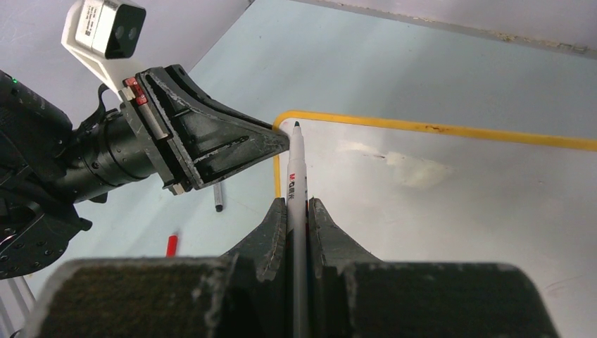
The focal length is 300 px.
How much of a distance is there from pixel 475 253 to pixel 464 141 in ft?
0.281

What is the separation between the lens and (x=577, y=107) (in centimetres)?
35.6

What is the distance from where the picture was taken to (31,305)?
0.465 metres

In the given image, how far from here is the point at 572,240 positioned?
0.630 ft

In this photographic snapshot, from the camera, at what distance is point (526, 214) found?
7.81 inches

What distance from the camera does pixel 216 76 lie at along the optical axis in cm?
58.6

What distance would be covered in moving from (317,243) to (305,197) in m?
0.048

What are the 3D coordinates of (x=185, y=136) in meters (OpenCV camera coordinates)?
(-0.093, -0.027, 0.242)

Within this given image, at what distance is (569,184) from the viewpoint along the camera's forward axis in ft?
0.599

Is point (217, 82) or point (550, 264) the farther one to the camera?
point (217, 82)

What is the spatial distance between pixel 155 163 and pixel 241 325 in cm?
21.9

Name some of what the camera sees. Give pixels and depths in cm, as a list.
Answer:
- uncapped green marker (294,184): 14.1 cm
- board (451,190): 21.5 cm

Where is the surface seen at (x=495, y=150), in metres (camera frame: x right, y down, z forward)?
(0.126, -0.013, 0.194)

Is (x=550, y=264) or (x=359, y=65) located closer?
(x=550, y=264)

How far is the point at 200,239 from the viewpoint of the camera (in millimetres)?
430

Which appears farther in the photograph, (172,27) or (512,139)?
(172,27)

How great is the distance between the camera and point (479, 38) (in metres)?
0.442

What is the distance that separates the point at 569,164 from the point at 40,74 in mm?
682
